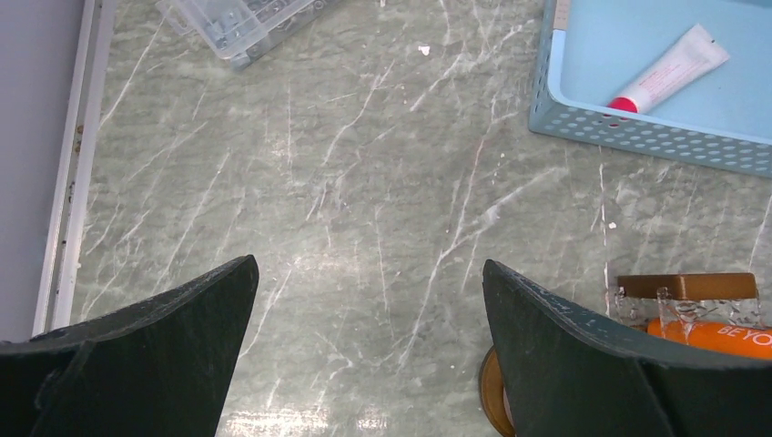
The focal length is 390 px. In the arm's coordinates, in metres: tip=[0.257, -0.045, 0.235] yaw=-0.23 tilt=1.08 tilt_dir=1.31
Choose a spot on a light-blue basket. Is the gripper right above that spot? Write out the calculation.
Light-blue basket: at (604, 36)
Where the gripper would land: (365, 285)
Error right in the picture: about 0.249 m
Error up in the picture: about 0.262 m
Picture right, in the arm's axes = (cos(yaw), sin(yaw)) = (cos(-0.23), sin(-0.23)) = (0.974, -0.228)
Picture up, in the arm's axes = (-sin(yaw), cos(yaw)) = (0.228, 0.974)
Move = error right * picture right + error up * picture up = 0.249 * (0.974, -0.228) + 0.262 * (0.228, 0.974) = (0.302, 0.198) m
Target = tip + move = (0.257, -0.045) + (0.302, 0.198) = (0.559, 0.153) m
Length of the move = sqrt(0.302^2 + 0.198^2) = 0.361 m
Lined up (within 0.02 m)? 0.361 >= 0.02, so no
